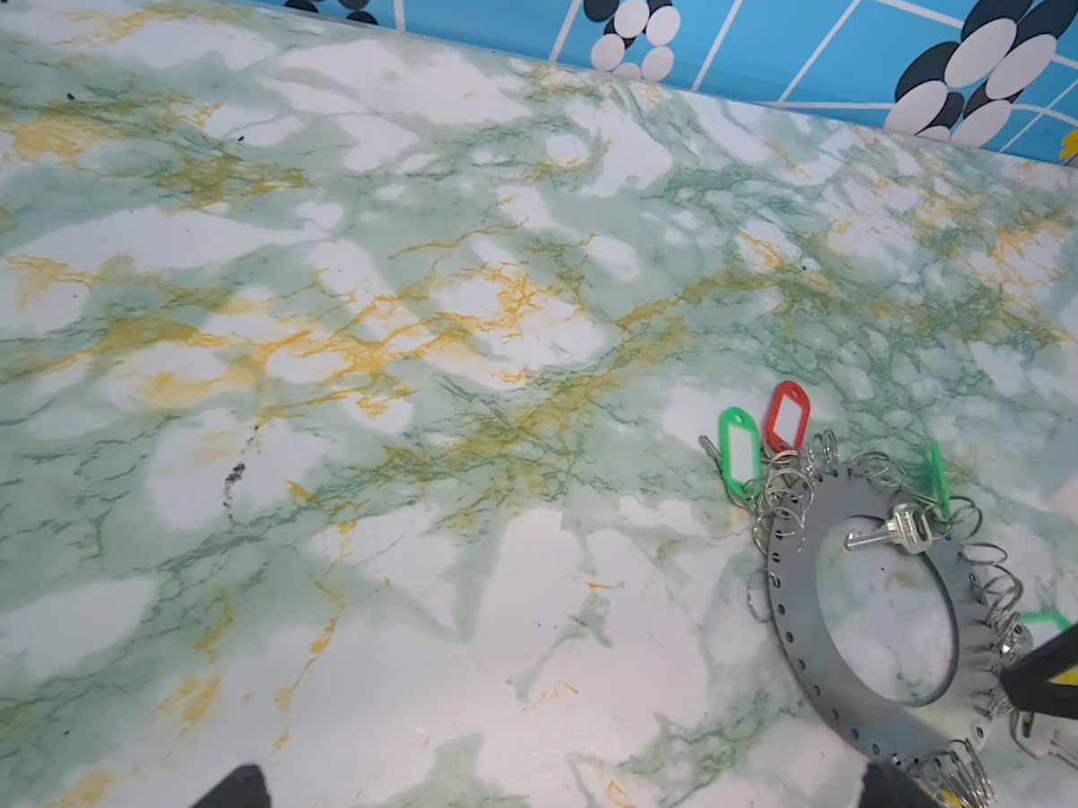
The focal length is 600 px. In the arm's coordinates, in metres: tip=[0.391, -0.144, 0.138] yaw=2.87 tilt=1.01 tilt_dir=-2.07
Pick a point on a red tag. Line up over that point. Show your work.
Red tag: pixel (785, 417)
Where the gripper would land: (426, 803)
Offset right in the picture: about 0.172 m
Offset up in the picture: about 0.168 m
Picture right, in the arm's axes = (cos(yaw), sin(yaw)) = (cos(2.87), sin(2.87)) = (-0.963, 0.268)
Picture up, in the arm's axes = (-sin(yaw), cos(yaw)) = (-0.268, -0.963)
Move = offset right * picture right + offset up * picture up = 0.172 * (-0.963, 0.268) + 0.168 * (-0.268, -0.963) = (-0.211, -0.116) m
New position = tip + move = (0.391, -0.144) + (-0.211, -0.116) = (0.180, -0.260) m
Length of the move = sqrt((-0.211)^2 + (-0.116)^2) = 0.241 m
Lined up to begin with (within 0.02 m)? 0.241 >= 0.02, so no
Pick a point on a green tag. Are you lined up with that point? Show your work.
Green tag: pixel (740, 453)
Where the gripper would land: (426, 803)
Offset right in the picture: about 0.141 m
Offset up in the picture: about 0.144 m
Picture right, in the arm's axes = (cos(yaw), sin(yaw)) = (cos(2.87), sin(2.87)) = (-0.963, 0.268)
Picture up, in the arm's axes = (-sin(yaw), cos(yaw)) = (-0.268, -0.963)
Move = offset right * picture right + offset up * picture up = 0.141 * (-0.963, 0.268) + 0.144 * (-0.268, -0.963) = (-0.174, -0.101) m
New position = tip + move = (0.391, -0.144) + (-0.174, -0.101) = (0.217, -0.245) m
Length of the move = sqrt((-0.174)^2 + (-0.101)^2) = 0.201 m
Lined up (within 0.02 m)? 0.201 >= 0.02, so no
